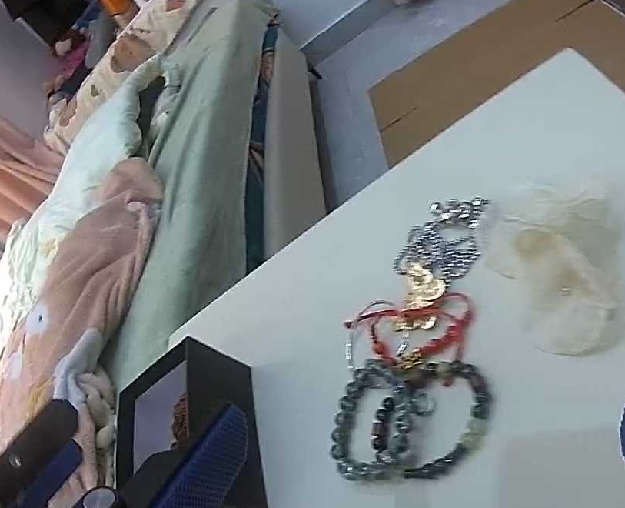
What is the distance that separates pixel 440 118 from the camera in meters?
1.086

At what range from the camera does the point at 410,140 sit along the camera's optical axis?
112.6 cm

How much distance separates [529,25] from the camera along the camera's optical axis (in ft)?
3.423

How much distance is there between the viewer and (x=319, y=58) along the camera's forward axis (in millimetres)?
1769

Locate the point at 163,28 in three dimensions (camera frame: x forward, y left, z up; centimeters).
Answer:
(162.7, 62.2, 84.9)

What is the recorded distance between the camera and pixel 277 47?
4.689ft

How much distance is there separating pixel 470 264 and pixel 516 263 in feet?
0.099

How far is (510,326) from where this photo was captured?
0.220m

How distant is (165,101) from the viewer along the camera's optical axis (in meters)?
1.010

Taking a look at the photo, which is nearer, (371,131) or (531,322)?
(531,322)

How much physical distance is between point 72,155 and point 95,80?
35.18 inches

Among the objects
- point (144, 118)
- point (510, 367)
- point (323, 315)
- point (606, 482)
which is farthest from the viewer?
point (144, 118)

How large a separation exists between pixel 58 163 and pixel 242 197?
5.359ft

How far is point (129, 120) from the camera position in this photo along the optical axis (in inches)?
36.69

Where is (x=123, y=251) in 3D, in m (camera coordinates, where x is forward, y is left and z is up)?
(0.671, 0.287, 0.005)

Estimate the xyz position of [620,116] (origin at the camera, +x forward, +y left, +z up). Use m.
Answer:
(0.224, -0.173, 0.083)

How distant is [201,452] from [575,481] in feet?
0.513

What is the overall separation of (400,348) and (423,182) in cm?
12.1

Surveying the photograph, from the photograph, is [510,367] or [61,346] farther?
[61,346]

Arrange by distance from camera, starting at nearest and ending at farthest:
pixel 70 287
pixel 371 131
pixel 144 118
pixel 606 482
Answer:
pixel 606 482 → pixel 70 287 → pixel 144 118 → pixel 371 131

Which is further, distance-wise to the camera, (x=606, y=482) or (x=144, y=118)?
(x=144, y=118)

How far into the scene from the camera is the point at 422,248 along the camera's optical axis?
0.945 feet

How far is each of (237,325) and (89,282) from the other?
0.365 m
